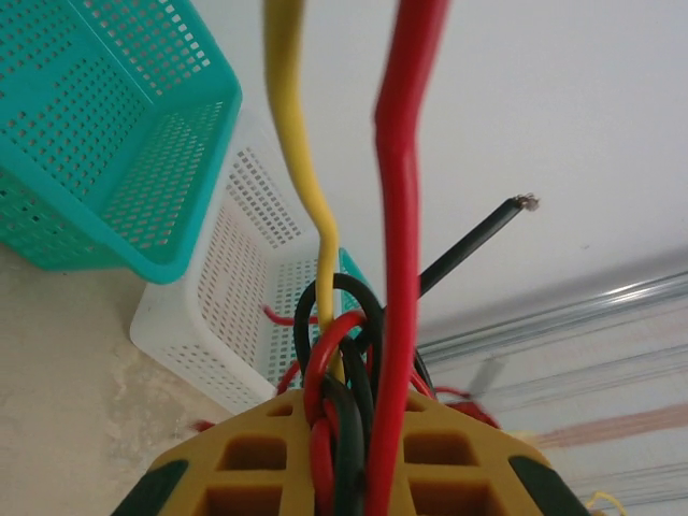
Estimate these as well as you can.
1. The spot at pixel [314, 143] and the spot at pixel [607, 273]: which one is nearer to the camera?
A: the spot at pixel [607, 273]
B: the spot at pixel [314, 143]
B: the spot at pixel [314, 143]
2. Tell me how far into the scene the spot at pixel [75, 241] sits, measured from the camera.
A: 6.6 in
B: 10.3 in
B: 10.3 in
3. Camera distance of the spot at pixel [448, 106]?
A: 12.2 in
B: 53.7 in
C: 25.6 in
C: 25.6 in
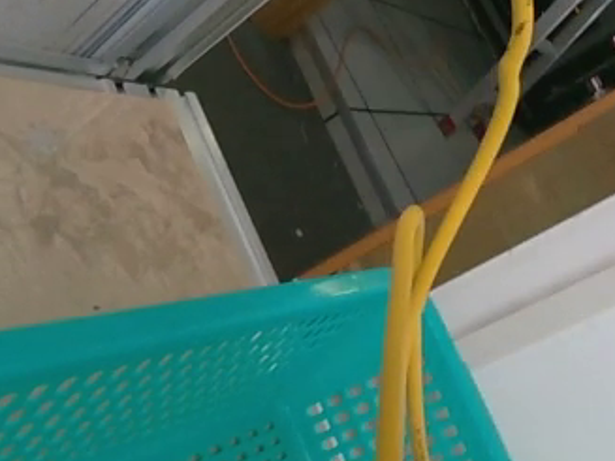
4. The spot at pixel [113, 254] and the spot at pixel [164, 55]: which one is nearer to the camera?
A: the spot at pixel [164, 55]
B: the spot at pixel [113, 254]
B: the spot at pixel [113, 254]
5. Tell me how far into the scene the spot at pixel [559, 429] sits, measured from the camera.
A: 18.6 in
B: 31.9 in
A: 18.6 in
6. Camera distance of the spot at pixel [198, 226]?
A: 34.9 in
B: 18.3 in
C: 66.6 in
B: 18.3 in
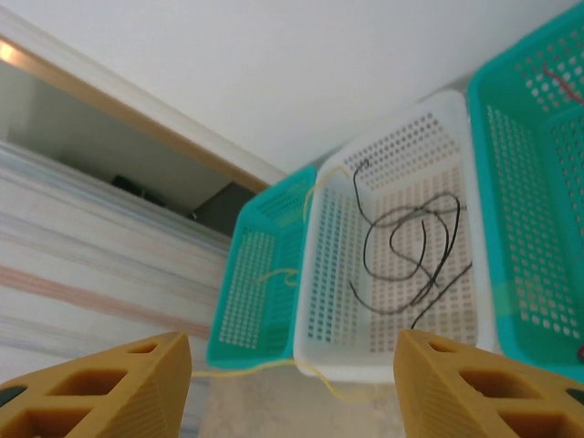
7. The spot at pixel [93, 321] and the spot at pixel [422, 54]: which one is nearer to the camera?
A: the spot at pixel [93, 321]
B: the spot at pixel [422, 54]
B: the spot at pixel [422, 54]
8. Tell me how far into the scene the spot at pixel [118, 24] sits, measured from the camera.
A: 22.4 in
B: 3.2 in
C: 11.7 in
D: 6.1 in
A: 22.4 in
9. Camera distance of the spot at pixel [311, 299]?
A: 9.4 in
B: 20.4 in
B: 20.4 in
